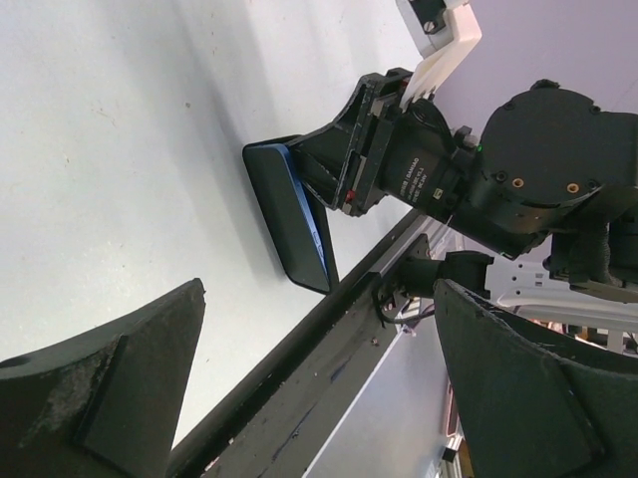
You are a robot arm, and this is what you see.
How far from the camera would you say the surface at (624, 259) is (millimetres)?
approximately 216 millimetres
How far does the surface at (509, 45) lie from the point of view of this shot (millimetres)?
approximately 680 millimetres
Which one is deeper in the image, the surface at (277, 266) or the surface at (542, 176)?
the surface at (277, 266)
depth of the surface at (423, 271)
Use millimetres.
approximately 602 millimetres
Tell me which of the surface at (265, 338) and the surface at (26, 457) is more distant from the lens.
the surface at (265, 338)
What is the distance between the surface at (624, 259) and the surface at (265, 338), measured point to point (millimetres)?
approximately 303 millimetres
